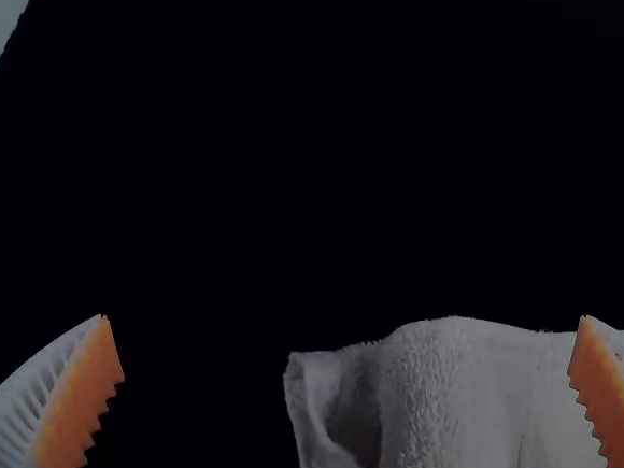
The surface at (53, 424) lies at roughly 3.6 in from the camera.
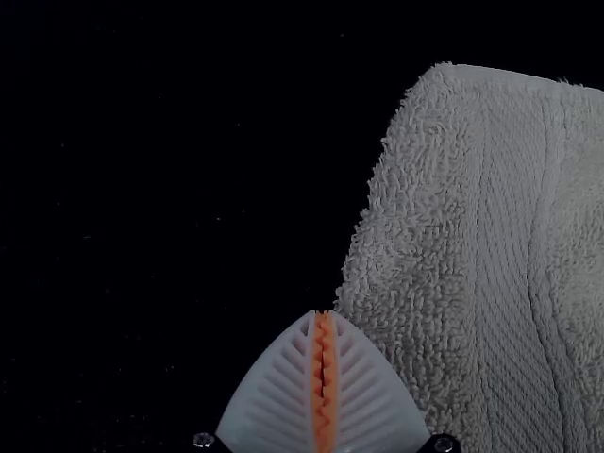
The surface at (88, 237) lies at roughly 5.3 in from the camera.
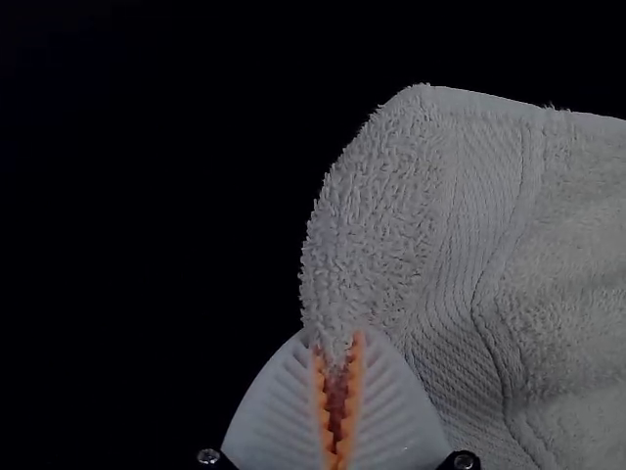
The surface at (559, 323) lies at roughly 6.3 in from the camera.
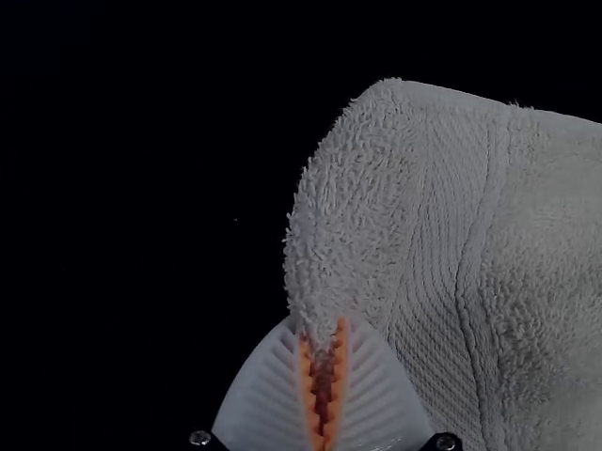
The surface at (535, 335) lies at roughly 5.8 in from the camera.
